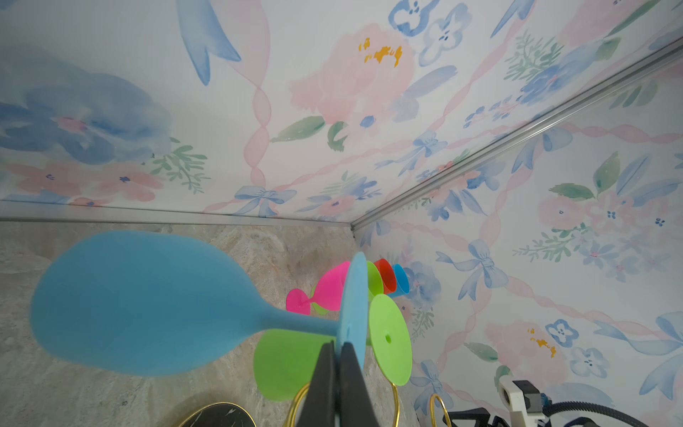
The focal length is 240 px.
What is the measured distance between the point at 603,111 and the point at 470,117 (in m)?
0.386

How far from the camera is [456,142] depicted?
25.09 inches

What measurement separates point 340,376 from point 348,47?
317 millimetres

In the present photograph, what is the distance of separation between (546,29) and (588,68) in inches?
10.41

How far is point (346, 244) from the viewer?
0.854m

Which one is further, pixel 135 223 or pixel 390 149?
pixel 390 149

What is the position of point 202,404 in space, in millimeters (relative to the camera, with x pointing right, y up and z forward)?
(-194, -252, 348)

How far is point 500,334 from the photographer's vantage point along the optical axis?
27.73 inches

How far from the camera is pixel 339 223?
0.869m

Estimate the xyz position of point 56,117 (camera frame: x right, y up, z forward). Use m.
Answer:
(-0.274, 0.093, 0.234)

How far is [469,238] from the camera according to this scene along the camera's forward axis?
2.507 ft

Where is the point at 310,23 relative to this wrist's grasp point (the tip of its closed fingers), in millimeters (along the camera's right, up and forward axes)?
(-26, 238, 151)

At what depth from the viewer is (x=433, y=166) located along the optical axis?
2.406ft

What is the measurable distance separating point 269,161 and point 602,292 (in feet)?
2.744

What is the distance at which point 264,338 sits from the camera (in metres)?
0.296

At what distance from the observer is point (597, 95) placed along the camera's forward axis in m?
0.603

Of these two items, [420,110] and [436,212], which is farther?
[436,212]

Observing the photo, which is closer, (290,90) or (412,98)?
(290,90)

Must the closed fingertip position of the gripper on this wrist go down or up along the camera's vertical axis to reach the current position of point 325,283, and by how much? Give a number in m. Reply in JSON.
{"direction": "down", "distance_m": 0.071}

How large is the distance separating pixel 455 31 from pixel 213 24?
29.8 centimetres

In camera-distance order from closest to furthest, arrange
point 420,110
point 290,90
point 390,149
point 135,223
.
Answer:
point 290,90 < point 135,223 < point 420,110 < point 390,149

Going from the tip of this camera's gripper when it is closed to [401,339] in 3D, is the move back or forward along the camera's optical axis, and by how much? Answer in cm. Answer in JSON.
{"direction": "forward", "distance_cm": 15.0}

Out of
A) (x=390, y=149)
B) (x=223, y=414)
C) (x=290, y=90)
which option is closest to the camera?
(x=290, y=90)

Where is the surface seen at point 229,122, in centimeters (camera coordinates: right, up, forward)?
(-14.1, 12.0, 31.7)

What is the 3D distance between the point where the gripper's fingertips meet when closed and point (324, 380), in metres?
0.023

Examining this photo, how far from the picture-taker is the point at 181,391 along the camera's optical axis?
1.101ft

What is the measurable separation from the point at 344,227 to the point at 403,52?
622 mm
